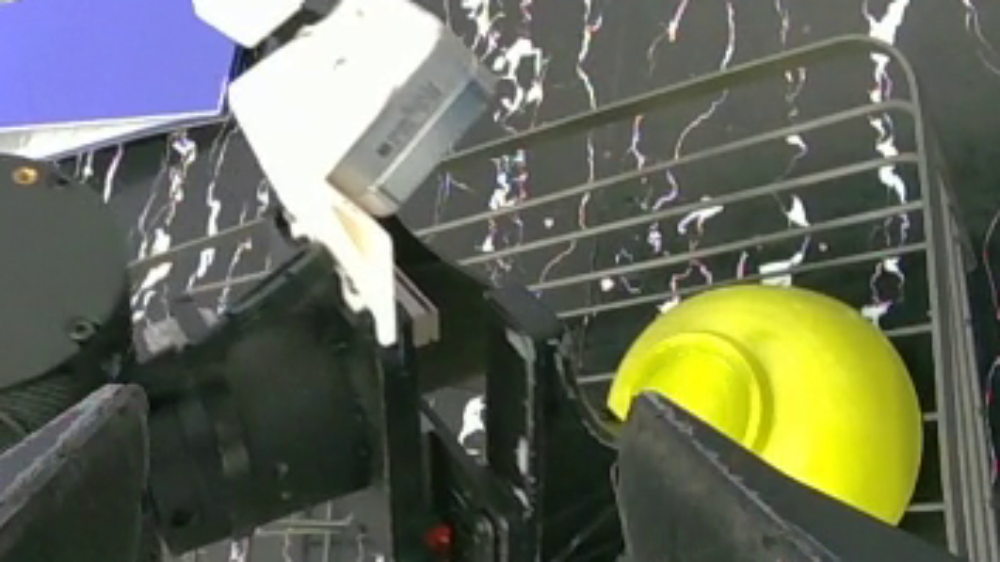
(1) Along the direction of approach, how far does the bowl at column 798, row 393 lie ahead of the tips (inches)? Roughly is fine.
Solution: 4
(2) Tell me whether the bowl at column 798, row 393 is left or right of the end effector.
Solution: right
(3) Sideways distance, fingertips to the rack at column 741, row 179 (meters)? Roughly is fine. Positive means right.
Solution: 0.15
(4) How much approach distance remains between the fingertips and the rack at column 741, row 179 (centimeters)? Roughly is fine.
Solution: 25
